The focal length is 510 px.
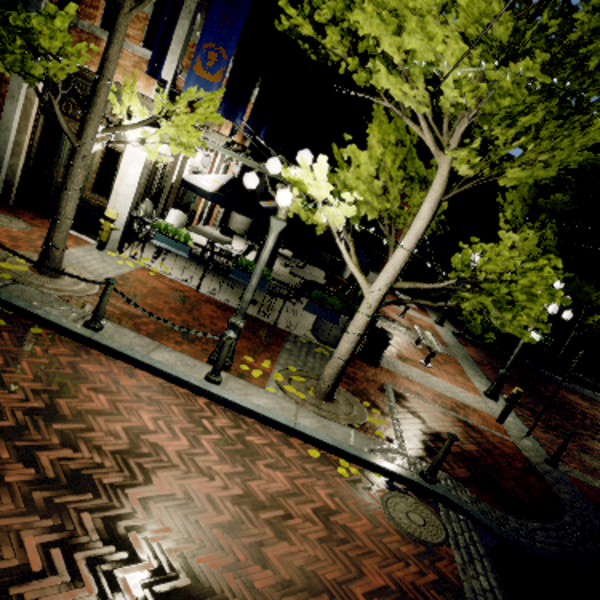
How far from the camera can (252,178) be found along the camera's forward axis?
26.1ft

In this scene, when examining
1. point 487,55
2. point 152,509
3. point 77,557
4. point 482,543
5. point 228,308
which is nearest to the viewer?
point 77,557

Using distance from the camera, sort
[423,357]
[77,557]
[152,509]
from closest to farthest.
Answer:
[77,557] → [152,509] → [423,357]

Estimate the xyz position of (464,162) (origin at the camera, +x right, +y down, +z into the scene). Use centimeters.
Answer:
(211, -172, 674)

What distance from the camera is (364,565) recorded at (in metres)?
5.43

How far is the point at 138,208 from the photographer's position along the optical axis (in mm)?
12471

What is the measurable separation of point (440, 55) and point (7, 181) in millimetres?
10287

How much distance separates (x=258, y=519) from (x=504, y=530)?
4245 millimetres

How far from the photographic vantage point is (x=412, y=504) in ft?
23.3

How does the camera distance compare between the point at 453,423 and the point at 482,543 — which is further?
the point at 453,423

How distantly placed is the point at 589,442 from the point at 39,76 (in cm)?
1634

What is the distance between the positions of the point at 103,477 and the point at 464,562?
4.58 metres

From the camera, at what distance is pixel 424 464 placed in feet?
27.1

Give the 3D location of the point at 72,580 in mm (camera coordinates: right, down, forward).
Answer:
(-1782, 2204, 3824)

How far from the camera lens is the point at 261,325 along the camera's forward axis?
11772 mm

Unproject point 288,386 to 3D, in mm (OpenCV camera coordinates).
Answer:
(-198, 1560, 8940)

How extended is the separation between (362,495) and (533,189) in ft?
61.8

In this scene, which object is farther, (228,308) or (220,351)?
(228,308)

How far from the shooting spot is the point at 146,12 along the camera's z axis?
1127cm

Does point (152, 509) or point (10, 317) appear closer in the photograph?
point (152, 509)

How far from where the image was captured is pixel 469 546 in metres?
6.71

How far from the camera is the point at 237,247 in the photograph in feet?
65.0

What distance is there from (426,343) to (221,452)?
9.72 metres
